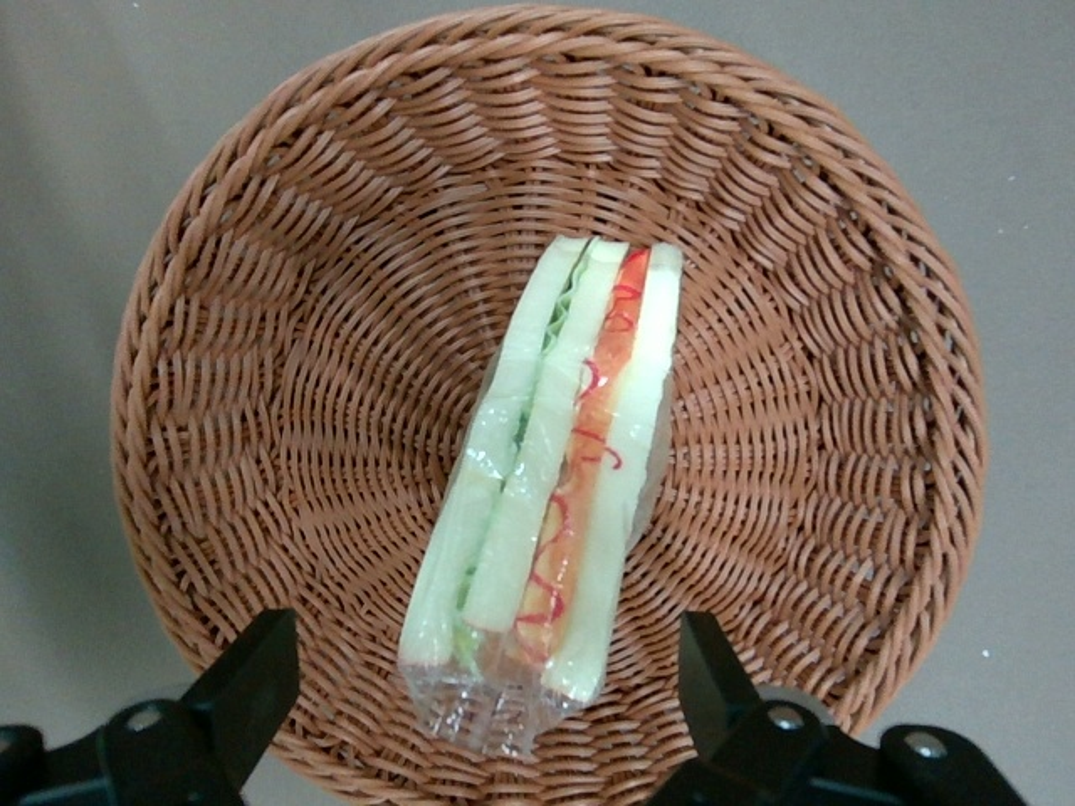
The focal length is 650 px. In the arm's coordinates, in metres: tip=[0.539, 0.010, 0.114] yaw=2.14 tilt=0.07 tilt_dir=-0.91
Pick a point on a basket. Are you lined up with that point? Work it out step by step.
Basket: at (330, 284)
Where the gripper would land: (493, 620)
Offset right in the picture ≈ -0.077 m
Offset up in the picture ≈ 0.085 m
Picture right, in the arm's axes = (cos(yaw), sin(yaw)) = (cos(2.14), sin(2.14)) = (-0.539, 0.842)
Picture up, in the arm's axes = (-sin(yaw), cos(yaw)) = (-0.842, -0.539)
Move = offset right * picture right + offset up * picture up = -0.077 * (-0.539, 0.842) + 0.085 * (-0.842, -0.539) = (-0.030, -0.111) m
New position = tip + move = (0.539, 0.010) + (-0.030, -0.111) = (0.509, -0.101) m
Distance to move = sqrt((-0.030)^2 + (-0.111)^2) = 0.115 m
Lined up (within 0.02 m)? 0.115 >= 0.02, so no
